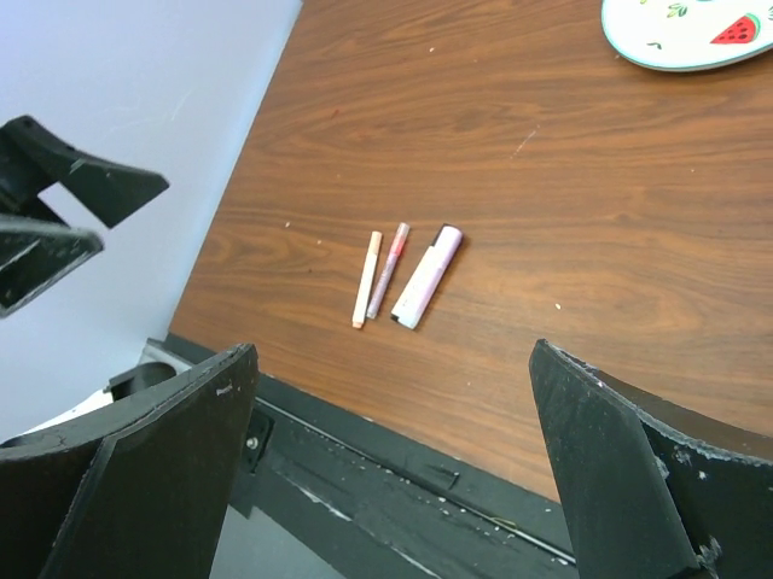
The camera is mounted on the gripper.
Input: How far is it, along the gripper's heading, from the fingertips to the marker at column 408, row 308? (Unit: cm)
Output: 24
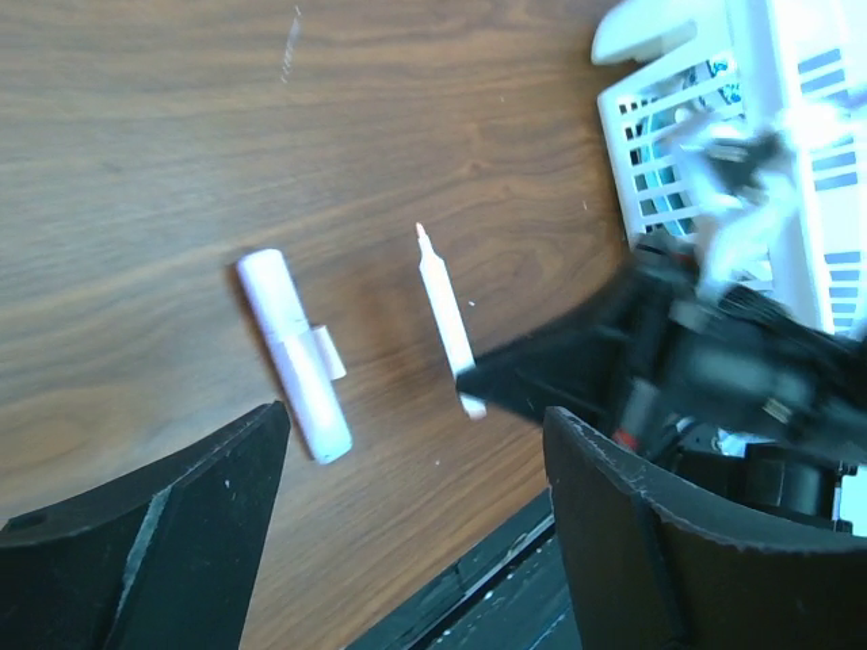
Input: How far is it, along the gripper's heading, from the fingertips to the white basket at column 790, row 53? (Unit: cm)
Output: 27
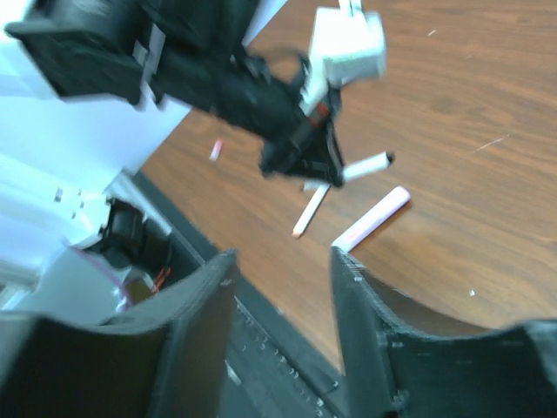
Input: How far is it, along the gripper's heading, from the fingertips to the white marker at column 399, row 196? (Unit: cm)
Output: 21
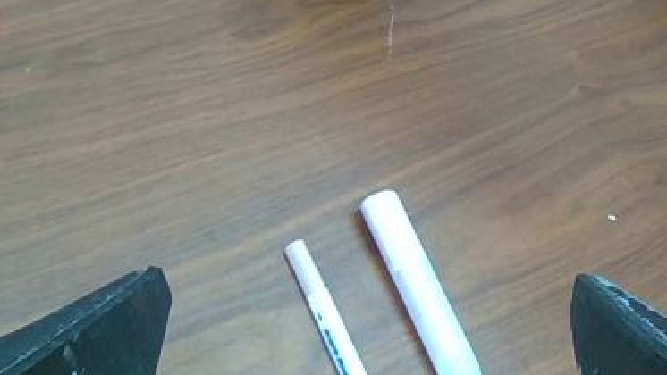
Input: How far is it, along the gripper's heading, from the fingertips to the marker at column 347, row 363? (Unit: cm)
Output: 9
